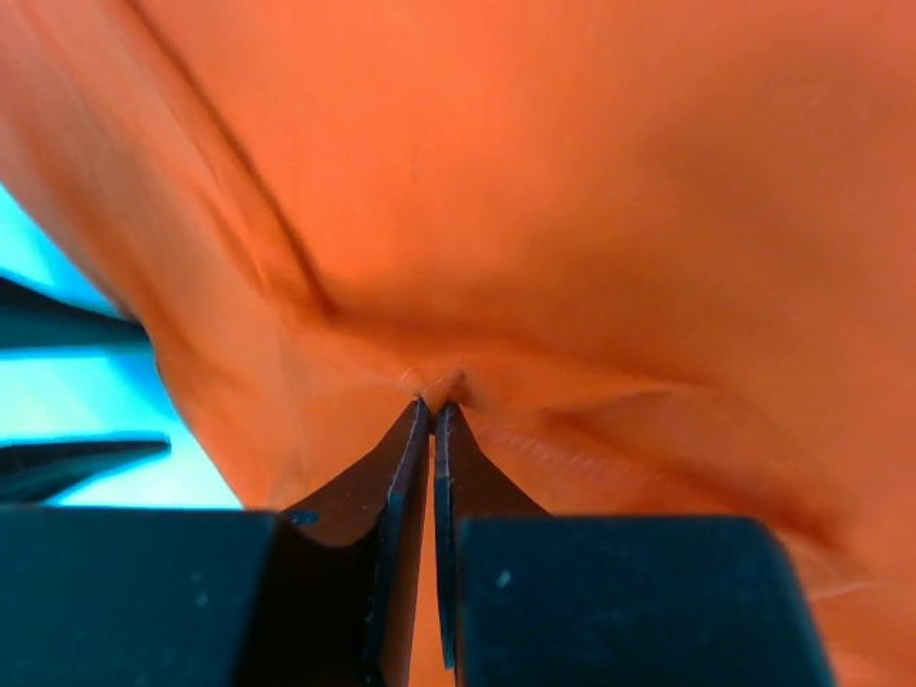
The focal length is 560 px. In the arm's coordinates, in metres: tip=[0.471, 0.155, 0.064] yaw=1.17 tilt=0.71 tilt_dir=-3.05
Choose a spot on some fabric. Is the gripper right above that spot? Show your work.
Fabric: pixel (616, 225)
Spot straight below the gripper: (476, 378)
Gap right in the picture: about 0.038 m
Gap up in the picture: about 0.049 m
Picture right, in the arm's axes = (cos(yaw), sin(yaw)) = (cos(1.17), sin(1.17)) = (0.390, 0.921)
Picture up, in the arm's axes = (-sin(yaw), cos(yaw)) = (-0.921, 0.390)
Move = gap right * picture right + gap up * picture up = 0.038 * (0.390, 0.921) + 0.049 * (-0.921, 0.390) = (-0.030, 0.054) m
New position = tip + move = (0.471, 0.155) + (-0.030, 0.054) = (0.441, 0.209) m
Length of the move = sqrt((-0.030)^2 + 0.054^2) = 0.062 m
Lined up (within 0.02 m)? 0.062 >= 0.02, so no
